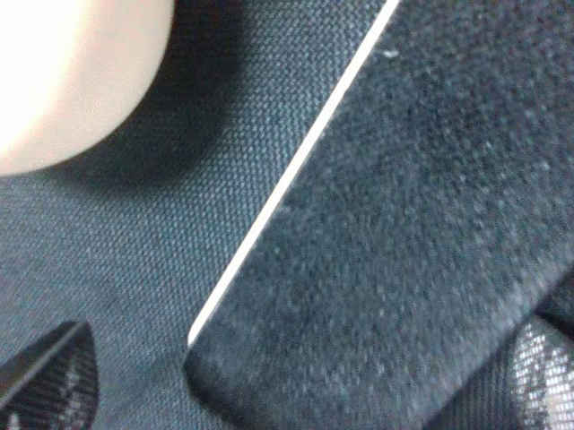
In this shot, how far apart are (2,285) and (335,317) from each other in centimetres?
10.7

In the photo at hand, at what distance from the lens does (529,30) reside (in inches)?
4.46

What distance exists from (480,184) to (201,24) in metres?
0.07

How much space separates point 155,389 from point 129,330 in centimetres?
2.1

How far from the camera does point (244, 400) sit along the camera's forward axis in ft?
0.53

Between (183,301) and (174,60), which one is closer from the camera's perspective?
(174,60)

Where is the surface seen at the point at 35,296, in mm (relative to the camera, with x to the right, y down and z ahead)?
(-79, 25, 172)

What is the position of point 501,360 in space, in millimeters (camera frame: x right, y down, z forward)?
(54, 37, 139)

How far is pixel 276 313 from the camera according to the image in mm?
149

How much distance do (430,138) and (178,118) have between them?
2.46 inches

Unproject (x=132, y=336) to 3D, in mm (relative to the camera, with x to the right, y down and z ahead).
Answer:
(-48, 37, 168)

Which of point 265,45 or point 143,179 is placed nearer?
point 265,45

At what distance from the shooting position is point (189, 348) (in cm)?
16.1

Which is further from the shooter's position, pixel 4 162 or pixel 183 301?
pixel 183 301

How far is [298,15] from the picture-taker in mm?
124

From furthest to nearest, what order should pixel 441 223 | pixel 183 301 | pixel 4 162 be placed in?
pixel 183 301
pixel 441 223
pixel 4 162

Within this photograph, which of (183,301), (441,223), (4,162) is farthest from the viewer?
(183,301)

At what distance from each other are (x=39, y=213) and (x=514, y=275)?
13.0 centimetres

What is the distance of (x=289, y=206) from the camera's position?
138 millimetres

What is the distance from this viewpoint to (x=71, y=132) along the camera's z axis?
11.1cm

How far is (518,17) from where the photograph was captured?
0.11 m

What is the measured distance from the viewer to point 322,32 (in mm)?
124
